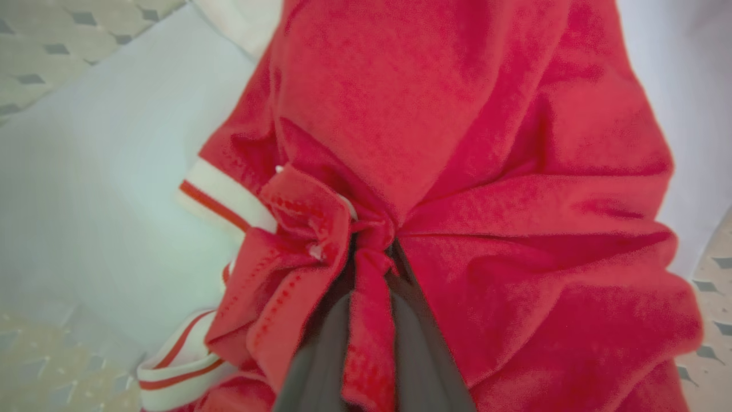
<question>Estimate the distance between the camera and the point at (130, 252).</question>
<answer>112 millimetres</answer>
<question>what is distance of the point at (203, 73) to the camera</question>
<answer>104 millimetres</answer>
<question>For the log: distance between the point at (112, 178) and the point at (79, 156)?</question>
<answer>13 millimetres</answer>
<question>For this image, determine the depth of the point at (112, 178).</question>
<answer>106 millimetres</answer>
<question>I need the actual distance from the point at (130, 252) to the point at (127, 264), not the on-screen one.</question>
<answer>5 millimetres</answer>
